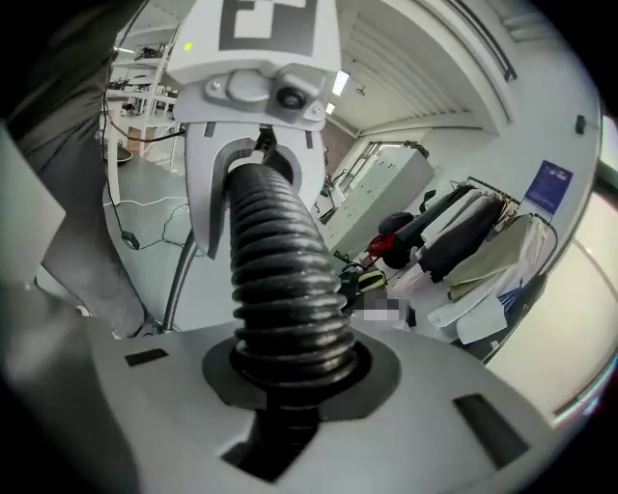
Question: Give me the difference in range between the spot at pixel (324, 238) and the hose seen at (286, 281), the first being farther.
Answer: around 2.56 m

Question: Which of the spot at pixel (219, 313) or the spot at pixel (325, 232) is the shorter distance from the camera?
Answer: the spot at pixel (219, 313)

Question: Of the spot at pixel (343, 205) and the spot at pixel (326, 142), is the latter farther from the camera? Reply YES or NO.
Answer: YES

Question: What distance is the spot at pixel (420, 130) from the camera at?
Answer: around 1.90 m

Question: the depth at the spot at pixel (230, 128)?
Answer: around 0.09 m

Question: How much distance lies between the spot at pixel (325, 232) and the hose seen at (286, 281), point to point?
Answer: around 2.69 m

